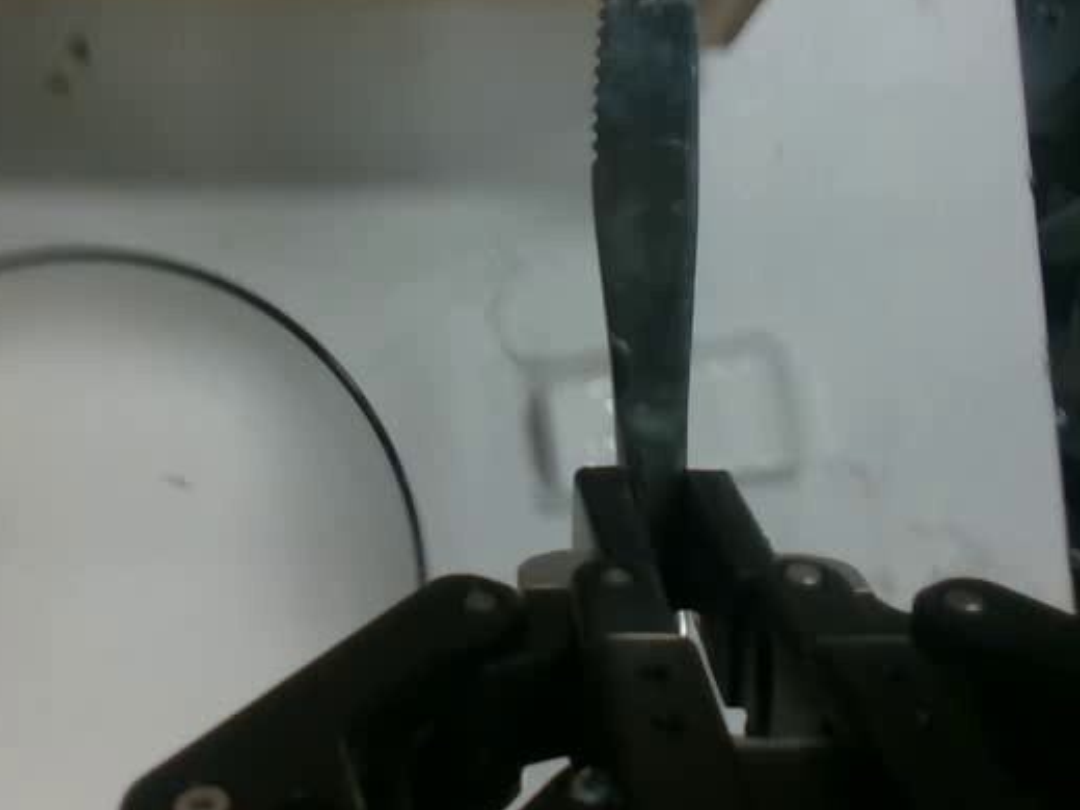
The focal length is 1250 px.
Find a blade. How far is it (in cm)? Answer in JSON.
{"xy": [646, 98], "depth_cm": 17.6}
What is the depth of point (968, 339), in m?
0.352
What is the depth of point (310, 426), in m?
0.346
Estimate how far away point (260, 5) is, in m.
0.364
